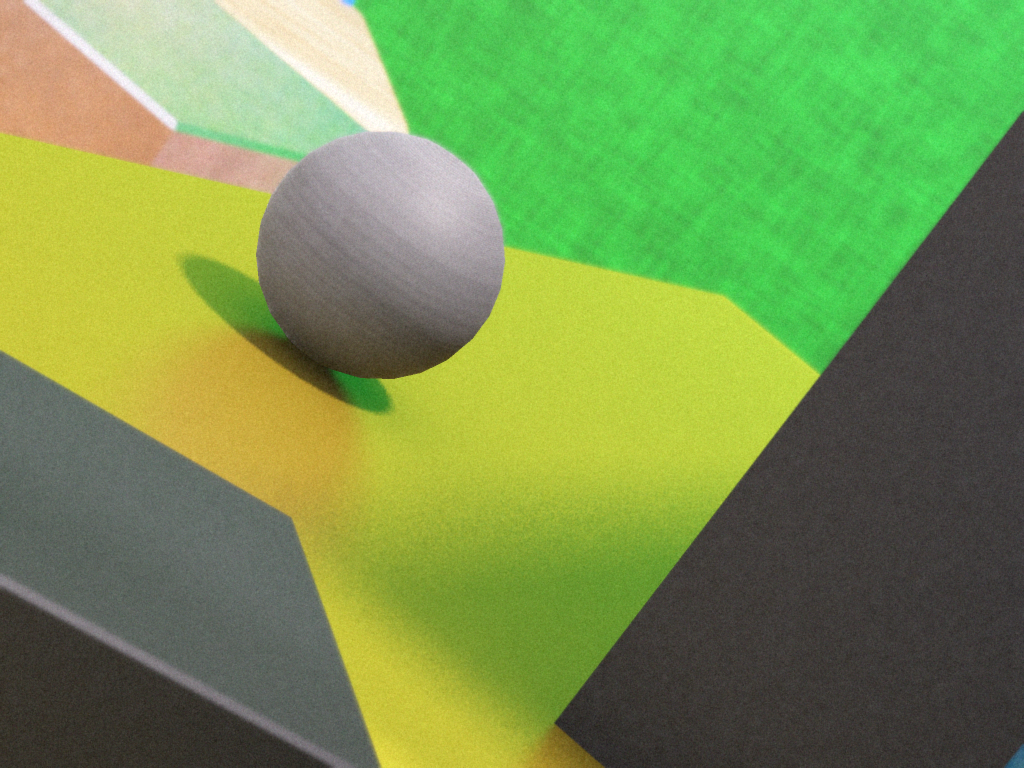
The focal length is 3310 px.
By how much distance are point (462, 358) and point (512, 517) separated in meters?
0.086

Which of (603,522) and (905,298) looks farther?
(603,522)

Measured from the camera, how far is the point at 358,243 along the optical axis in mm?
550

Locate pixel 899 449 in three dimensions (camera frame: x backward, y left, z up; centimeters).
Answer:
(-46.5, -5.4, -0.9)

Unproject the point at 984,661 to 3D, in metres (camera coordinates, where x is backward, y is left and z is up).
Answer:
(-0.460, -0.066, -0.039)

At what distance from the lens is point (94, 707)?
0.330 metres

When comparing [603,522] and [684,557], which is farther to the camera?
[603,522]

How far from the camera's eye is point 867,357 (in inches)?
18.36

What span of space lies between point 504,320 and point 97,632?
15.06 inches

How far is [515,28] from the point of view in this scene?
3.526 metres

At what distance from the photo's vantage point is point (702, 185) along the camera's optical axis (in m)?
3.615

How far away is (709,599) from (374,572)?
0.051 meters

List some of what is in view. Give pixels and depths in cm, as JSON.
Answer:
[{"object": "ball", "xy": [380, 254], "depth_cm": 55.0}]

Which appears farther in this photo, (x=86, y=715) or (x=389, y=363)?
(x=389, y=363)

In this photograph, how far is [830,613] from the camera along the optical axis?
468 mm

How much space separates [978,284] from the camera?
1.513 feet

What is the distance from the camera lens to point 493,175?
3.578m

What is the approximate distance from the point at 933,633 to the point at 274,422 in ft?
0.387
